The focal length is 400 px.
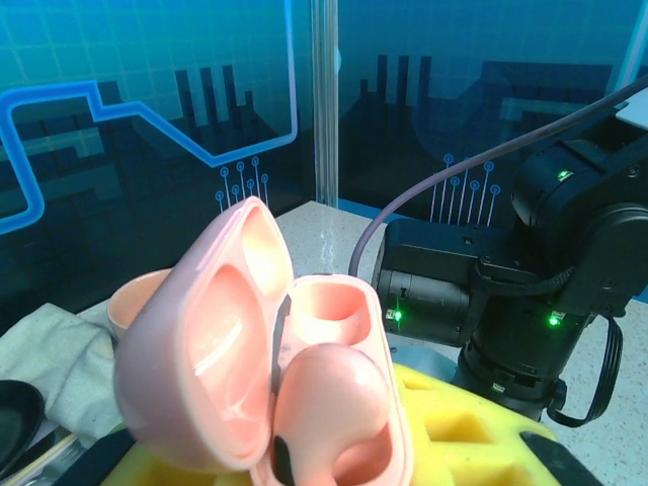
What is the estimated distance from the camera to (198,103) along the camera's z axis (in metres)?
0.618

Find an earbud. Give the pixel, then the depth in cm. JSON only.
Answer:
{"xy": [334, 389], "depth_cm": 5.6}

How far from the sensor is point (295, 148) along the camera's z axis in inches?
32.17

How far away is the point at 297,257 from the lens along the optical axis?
67.1cm

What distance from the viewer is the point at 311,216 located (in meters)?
0.819

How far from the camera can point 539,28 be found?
559 mm

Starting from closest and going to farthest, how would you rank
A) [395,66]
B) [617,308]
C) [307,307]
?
1. [307,307]
2. [617,308]
3. [395,66]

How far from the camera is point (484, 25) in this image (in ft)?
1.970

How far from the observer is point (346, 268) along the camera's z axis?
0.638 meters

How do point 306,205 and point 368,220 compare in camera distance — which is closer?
point 368,220

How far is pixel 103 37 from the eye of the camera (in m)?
0.490

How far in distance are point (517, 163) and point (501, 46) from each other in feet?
0.602

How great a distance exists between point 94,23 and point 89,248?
0.948 ft

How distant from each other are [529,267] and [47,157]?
1.758 feet

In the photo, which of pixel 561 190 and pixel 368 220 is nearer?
pixel 561 190

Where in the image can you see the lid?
[197,354]

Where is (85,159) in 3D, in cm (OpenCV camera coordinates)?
(-31.3, -10.9, 51.2)

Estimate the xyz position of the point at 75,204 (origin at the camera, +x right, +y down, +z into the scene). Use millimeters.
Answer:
(-329, -51, 517)

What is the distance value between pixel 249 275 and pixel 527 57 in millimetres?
662
